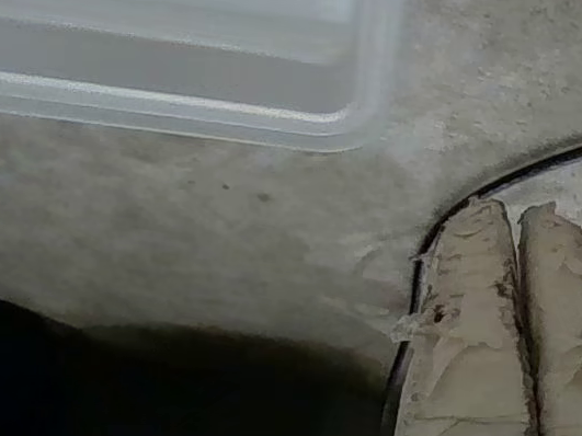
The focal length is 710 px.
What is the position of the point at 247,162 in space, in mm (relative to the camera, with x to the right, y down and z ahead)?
(-17, -23, 309)

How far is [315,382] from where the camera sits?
21.05 inches

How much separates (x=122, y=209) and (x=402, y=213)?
0.431 ft

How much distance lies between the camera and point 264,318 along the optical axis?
44.7cm

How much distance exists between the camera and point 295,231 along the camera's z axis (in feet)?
1.15

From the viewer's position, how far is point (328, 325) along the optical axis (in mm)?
444

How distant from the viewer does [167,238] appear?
0.38 m

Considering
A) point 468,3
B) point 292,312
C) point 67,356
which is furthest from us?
point 67,356

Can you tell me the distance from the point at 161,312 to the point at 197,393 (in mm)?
97

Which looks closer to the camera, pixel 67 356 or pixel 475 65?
pixel 475 65

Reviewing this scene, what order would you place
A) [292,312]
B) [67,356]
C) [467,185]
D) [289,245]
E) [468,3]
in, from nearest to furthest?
[468,3] → [467,185] → [289,245] → [292,312] → [67,356]

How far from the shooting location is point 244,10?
0.785ft

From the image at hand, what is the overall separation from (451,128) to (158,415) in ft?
1.11

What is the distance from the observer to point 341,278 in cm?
38.4

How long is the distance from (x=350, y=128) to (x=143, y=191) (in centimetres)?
11.0

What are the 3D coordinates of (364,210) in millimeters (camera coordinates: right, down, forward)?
(34, -3, 326)

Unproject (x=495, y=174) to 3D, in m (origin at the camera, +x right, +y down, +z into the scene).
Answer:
(0.085, -0.019, 0.288)

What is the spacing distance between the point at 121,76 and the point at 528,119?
5.83 inches

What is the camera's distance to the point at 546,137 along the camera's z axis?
0.26 meters

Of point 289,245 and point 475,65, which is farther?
point 289,245

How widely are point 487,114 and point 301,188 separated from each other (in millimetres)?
94

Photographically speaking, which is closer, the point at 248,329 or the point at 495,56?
the point at 495,56

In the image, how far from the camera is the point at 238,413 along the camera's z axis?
1.697 ft
